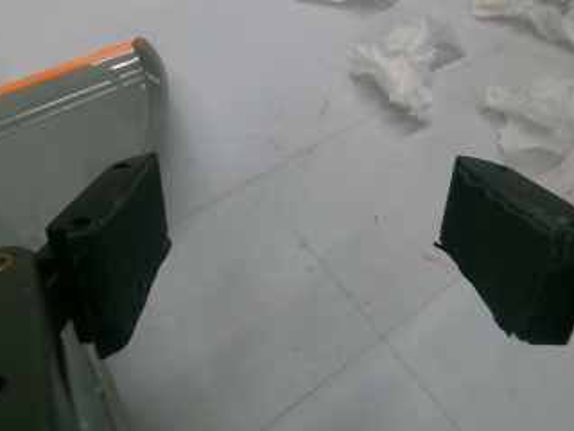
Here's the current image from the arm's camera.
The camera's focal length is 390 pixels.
Along the camera's depth axis, how much farther is the point at <501, 216> than the point at <13, 295>, in inches? Answer: Roughly 0.8 inches.
What is the direct line distance between the point at <434, 245> and the point at <501, 216>, in inches? Answer: Roughly 3.4 inches.
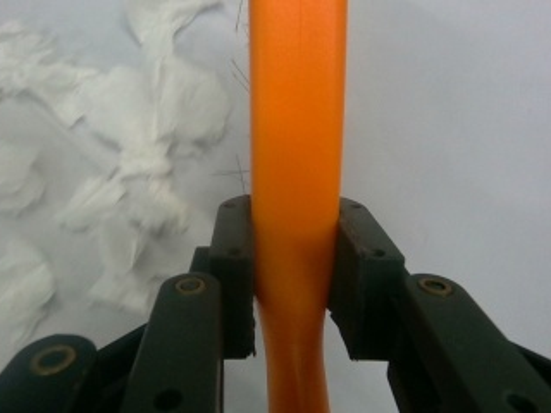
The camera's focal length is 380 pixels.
What is the direct line distance between the point at <388, 231> and the point at <209, 293>, in inches? Answer: Roughly 5.8 inches.
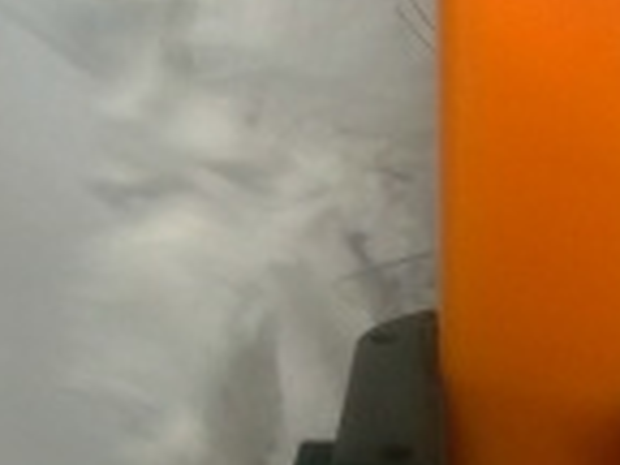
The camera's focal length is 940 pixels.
What is the direct line distance between the point at <424, 213> and the point at <570, 182>, in inches? Answer: Roughly 3.4 inches.
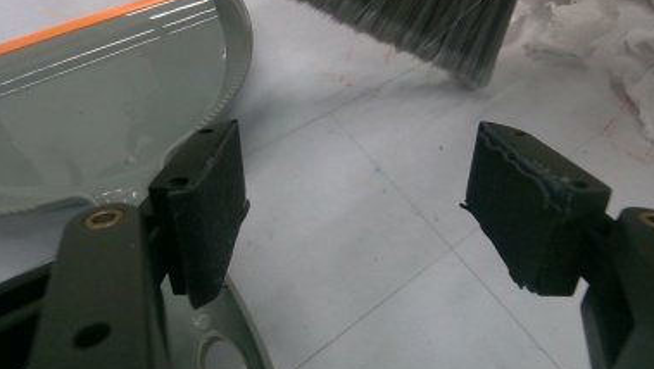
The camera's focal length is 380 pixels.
What is the direct line distance between the point at <411, 312> and the point at <475, 262>, in inches? Answer: Roughly 1.4 inches.
